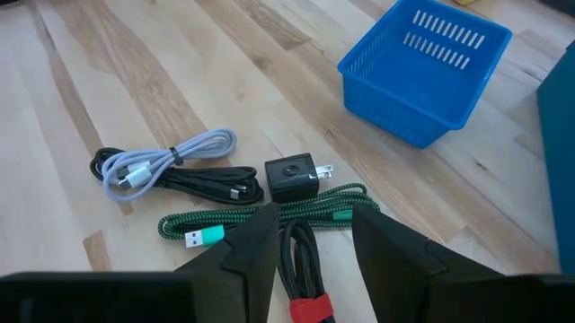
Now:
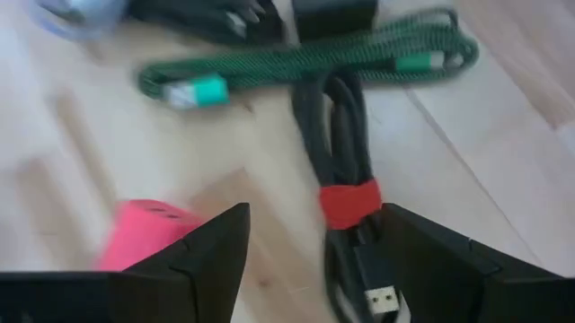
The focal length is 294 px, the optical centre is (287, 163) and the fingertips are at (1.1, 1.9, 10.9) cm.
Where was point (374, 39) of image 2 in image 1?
[318, 200]
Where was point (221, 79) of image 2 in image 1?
[220, 226]
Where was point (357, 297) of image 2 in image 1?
out of view
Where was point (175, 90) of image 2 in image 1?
[187, 233]
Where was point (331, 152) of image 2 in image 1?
[296, 275]
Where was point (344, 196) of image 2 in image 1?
[306, 307]
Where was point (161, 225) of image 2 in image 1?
out of view
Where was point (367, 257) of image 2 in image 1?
out of view
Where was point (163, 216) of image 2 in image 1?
out of view
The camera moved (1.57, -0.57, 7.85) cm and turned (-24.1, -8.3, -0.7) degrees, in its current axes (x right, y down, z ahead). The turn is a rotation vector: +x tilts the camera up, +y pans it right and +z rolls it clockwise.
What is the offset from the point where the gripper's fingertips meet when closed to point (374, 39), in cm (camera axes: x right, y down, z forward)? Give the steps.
Match in image 1: (318, 200)
Lens distortion: small, but the shift is too small to rely on once the turn is undone
Depth ≈ 14.6 cm
Right of the camera = (x − centre x) × depth ÷ focal length = (374 − 287) × 14.6 ÷ 294 = 4.3 cm
Down from the camera = (y − centre y) × depth ÷ focal length = (39 − 163) × 14.6 ÷ 294 = -6.2 cm
Offset = (right, down, depth) − fingertips = (4.3, -6.2, 14.6) − (1.1, 1.9, 10.9) = (3.2, -8.1, 3.7) cm
Would the fingertips close on that exact spot? no
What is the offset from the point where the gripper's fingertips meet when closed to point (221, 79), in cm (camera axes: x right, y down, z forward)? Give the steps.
Match in image 1: (220, 226)
Lens distortion: small
Without the rotation = (220, 226) rotated by (24.1, 8.3, 0.7) degrees = (264, 100)
Parallax in x = 264 − 221 = 43 px
Pixels from centre = 264 − 287 = -23 px
Depth = (focal length × move right − pixels from centre × move ahead) ÷ parallax = (294 × 1.57 − (-23) × 7.85) ÷ 43 = (461.58 − (-180.55)) ÷ 43 = 642.13 ÷ 43 = 14.9 cm
Right of the camera = (x − centre x) × depth ÷ focal length = (221 − 287) × 14.9 ÷ 294 = -3.3 cm
Down from the camera = (y − centre y) × depth ÷ focal length = (79 − 163) × 14.9 ÷ 294 = -4.3 cm
Offset = (right, down, depth) − fingertips = (-3.3, -4.3, 14.9) − (1.1, 1.9, 10.9) = (-4.4, -6.2, 4.0) cm
Would the fingertips close on that exact spot? no
